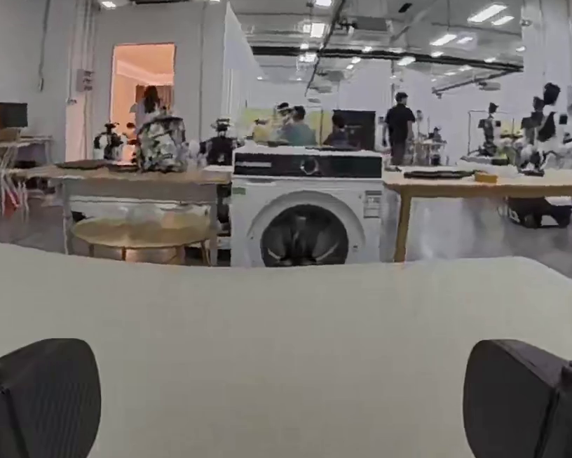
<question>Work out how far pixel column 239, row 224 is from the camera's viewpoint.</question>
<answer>153.7 cm</answer>
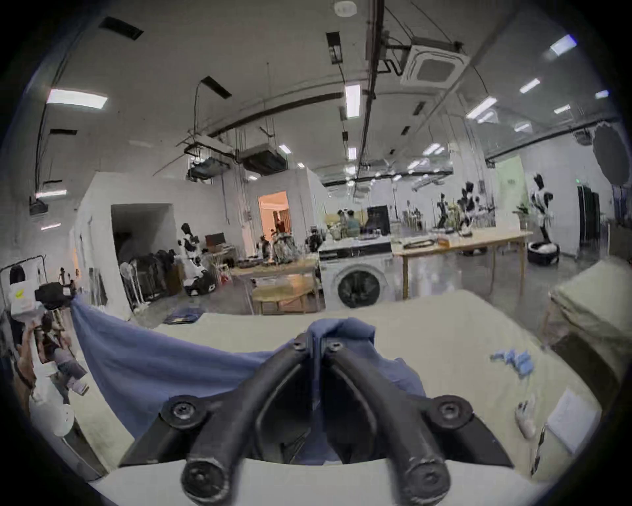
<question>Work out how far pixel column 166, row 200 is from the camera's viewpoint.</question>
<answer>381.6 cm</answer>
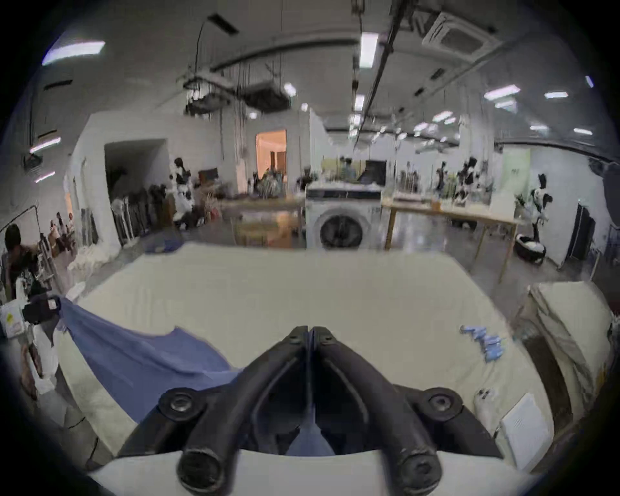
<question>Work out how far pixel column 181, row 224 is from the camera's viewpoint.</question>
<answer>325.7 cm</answer>
